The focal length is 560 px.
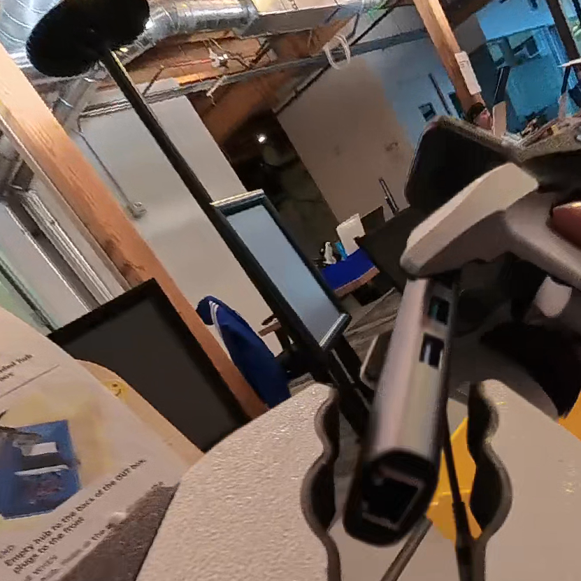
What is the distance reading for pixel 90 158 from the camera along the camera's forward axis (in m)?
5.655

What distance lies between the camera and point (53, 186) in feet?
10.501

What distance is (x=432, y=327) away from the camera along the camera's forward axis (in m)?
0.138

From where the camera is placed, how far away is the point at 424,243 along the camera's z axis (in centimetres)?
15.1

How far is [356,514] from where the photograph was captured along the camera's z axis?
107mm

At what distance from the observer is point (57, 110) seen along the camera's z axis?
4.193 m

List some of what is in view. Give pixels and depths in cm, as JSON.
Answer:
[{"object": "silver hub", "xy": [404, 395], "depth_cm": 11.4}]

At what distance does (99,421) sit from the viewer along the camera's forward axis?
0.474 metres

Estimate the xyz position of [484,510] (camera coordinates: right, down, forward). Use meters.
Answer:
(0.034, 0.039, 0.090)

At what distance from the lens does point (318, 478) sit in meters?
0.092

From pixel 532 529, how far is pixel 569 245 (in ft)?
0.384

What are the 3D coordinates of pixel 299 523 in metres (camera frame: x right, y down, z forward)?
(0.001, 0.036, 0.082)
